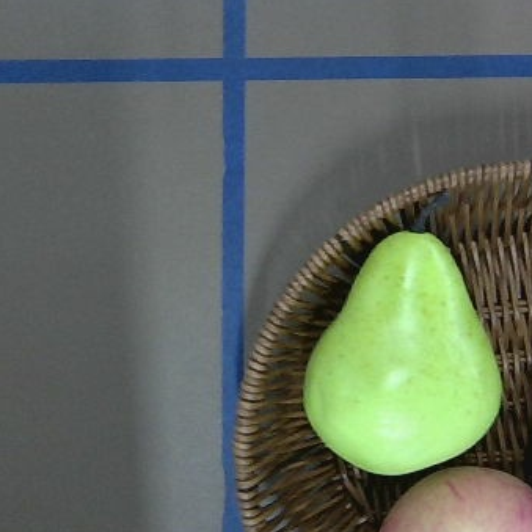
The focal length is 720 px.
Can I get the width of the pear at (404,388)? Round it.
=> About 7 cm, judging by the image.
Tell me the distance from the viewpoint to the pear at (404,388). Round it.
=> That's 26 cm.
